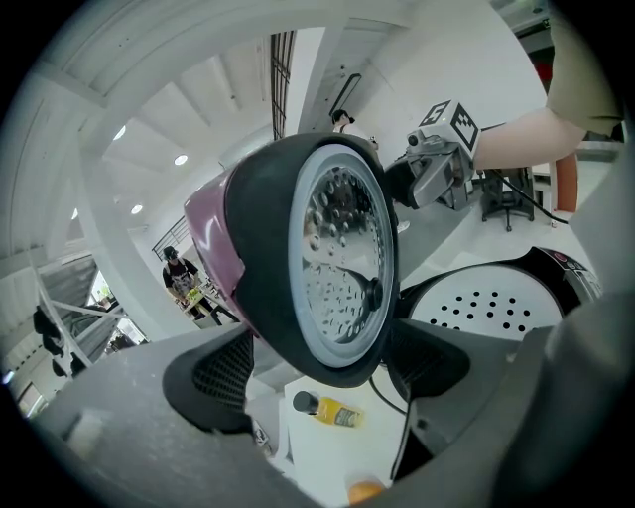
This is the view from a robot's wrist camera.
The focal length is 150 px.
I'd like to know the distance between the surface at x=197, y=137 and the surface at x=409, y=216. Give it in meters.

approx. 6.239 meters

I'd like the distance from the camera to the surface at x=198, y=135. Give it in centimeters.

approx. 326.8 centimeters

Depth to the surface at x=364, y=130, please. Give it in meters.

approx. 2.700 meters

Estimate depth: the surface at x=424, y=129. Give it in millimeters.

approx. 153 millimeters

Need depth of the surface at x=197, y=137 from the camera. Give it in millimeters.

approx. 3305 millimeters

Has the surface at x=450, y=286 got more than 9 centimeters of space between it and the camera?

yes

